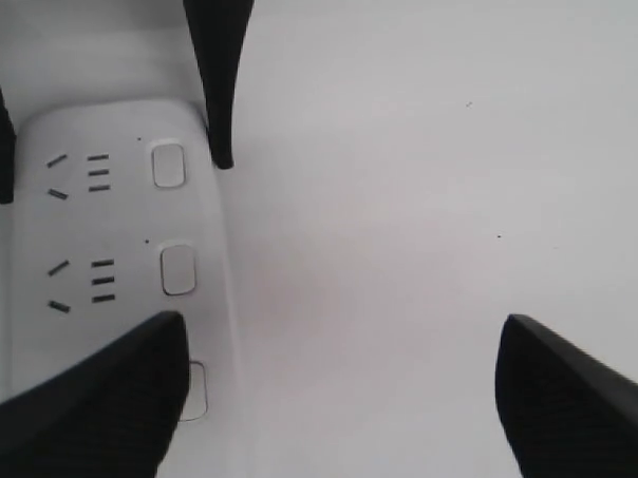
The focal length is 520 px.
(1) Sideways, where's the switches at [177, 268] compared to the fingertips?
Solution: Left: 5.8 centimetres
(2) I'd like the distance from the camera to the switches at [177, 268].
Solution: 18.7 centimetres
